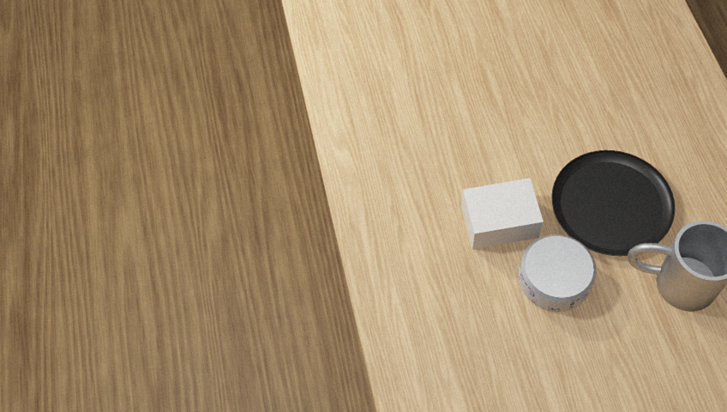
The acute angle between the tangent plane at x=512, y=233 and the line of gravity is 0°.
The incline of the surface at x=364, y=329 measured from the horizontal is 1°.
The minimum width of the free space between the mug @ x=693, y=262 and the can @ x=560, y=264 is 3.6 cm.
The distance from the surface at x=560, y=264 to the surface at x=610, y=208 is 12.1 cm.
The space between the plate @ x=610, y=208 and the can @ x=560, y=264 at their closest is 0.8 cm.
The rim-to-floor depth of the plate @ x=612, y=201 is 0.9 cm.
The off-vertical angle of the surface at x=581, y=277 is 90°.
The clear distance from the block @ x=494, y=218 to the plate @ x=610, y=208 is 2.4 cm.
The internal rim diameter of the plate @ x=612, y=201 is 14.4 cm.
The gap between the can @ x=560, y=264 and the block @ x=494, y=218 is 1.4 cm.
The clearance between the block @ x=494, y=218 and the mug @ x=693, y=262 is 10.1 cm.
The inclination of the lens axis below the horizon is 61°.
